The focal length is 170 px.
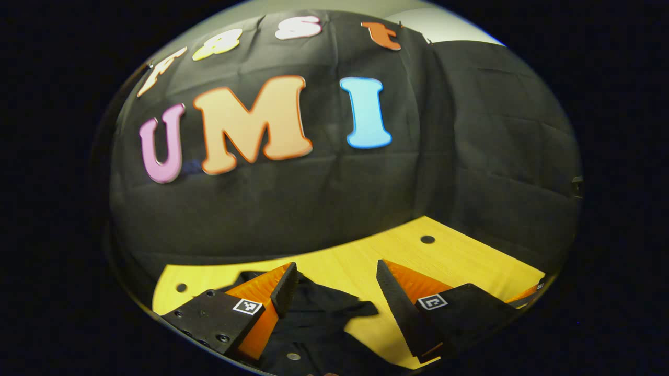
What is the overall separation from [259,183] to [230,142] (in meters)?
0.163

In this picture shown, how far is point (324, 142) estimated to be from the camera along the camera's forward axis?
458mm

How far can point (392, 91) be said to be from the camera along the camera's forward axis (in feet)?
1.417

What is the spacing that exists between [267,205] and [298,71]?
484 millimetres

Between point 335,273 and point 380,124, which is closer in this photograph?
point 335,273

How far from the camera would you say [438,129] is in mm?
458

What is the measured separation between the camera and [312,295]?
0.295 m

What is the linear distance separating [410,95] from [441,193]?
416 millimetres

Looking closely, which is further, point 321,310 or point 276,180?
point 276,180

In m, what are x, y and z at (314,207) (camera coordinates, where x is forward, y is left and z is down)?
(0.497, 0.060, 0.060)

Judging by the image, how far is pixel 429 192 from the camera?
0.533 meters

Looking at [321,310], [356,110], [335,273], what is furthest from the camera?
[356,110]

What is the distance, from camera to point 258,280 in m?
0.098

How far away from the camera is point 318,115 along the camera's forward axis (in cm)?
43.9

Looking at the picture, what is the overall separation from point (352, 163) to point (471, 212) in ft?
1.805

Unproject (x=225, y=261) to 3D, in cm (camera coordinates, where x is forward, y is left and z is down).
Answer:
(45.2, 39.7, 29.7)

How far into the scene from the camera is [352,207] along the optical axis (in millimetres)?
530

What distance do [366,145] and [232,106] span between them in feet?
1.407

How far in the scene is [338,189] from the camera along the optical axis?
504 millimetres

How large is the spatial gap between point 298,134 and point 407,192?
1.370 feet

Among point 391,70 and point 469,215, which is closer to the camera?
point 391,70

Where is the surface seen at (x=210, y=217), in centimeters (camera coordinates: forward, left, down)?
(41.8, 39.9, 10.0)

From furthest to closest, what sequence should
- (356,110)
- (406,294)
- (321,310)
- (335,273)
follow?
(356,110), (335,273), (321,310), (406,294)
